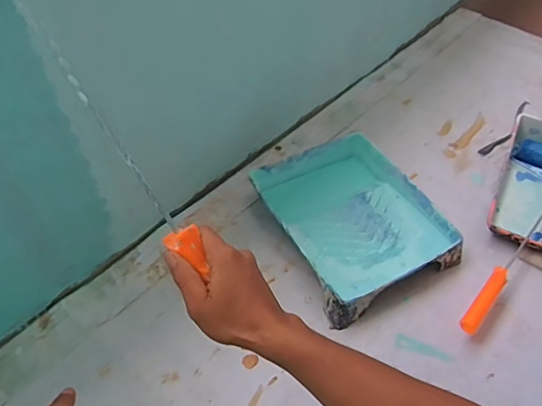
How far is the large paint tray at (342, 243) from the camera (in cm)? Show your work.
Edge pixels: (263, 166), (349, 326)
Physical size ≈ 35.1 cm
Size in pixels = √((349 − 263)² + (326 − 166)²) = 182 px
Focal length ≈ 460 px
Distance = focal length × physical size ÷ size in pixels = 460 × 35.1 ÷ 182 = 88.7 cm
